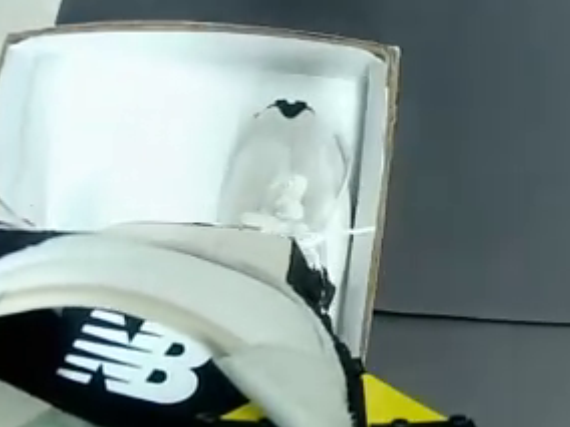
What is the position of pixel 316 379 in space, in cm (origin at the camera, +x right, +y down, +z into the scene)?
(0.6, 3.6, 8.8)

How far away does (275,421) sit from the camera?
8.2 cm

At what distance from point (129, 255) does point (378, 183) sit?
19.1 centimetres

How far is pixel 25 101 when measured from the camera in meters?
0.292

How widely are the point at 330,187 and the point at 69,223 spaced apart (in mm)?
242

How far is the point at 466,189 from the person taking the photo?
35.4 cm

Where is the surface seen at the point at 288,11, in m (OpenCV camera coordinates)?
(-0.001, -0.178, 0.343)

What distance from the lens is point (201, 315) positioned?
88mm

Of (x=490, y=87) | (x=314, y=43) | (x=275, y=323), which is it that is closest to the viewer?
(x=275, y=323)

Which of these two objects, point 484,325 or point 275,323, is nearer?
point 275,323

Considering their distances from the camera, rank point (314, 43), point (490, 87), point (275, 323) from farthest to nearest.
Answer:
point (490, 87)
point (314, 43)
point (275, 323)

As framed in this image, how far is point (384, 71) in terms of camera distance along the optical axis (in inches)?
9.94

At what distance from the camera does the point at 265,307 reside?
0.095 meters

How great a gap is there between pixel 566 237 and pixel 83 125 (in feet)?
1.563

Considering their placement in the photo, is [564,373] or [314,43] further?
[564,373]

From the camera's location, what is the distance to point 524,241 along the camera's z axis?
357 millimetres

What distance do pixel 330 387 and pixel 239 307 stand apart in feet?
0.088

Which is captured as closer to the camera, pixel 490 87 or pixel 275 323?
pixel 275 323

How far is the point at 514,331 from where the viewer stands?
0.365 metres

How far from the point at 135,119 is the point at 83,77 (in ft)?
0.229

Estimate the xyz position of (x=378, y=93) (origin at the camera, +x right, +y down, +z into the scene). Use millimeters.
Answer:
(60, -79, 265)

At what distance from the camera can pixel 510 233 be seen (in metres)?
0.357

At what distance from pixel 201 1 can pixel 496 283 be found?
0.379 metres
